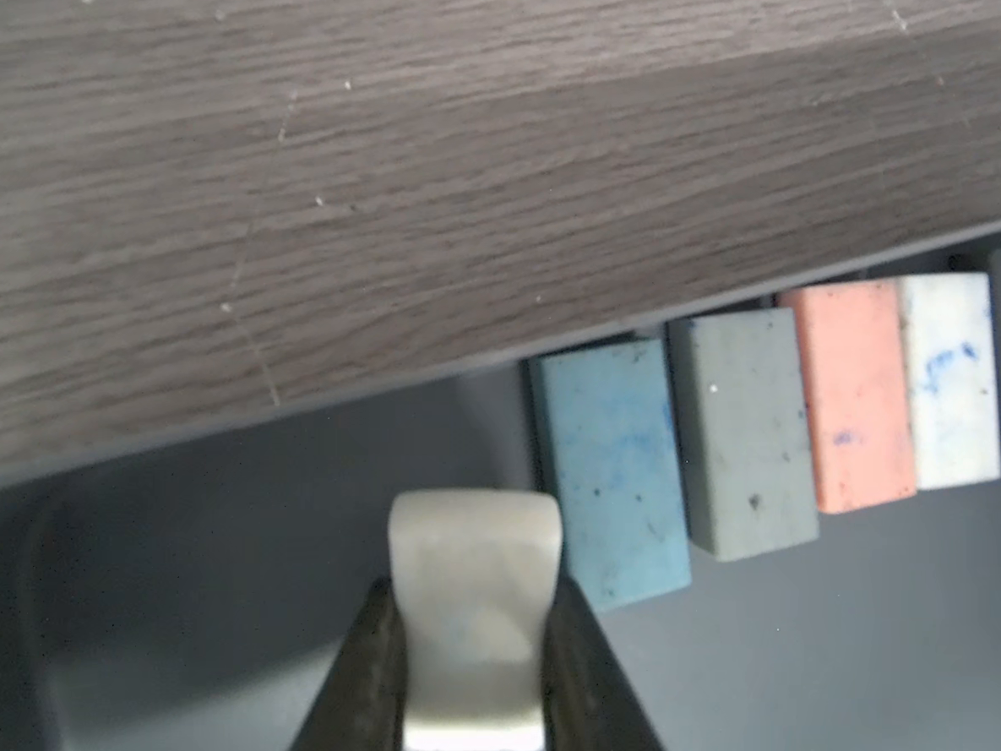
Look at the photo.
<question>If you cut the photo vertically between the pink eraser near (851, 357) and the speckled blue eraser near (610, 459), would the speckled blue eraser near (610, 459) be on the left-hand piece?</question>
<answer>yes</answer>
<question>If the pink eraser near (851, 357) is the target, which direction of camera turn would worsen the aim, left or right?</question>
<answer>left</answer>
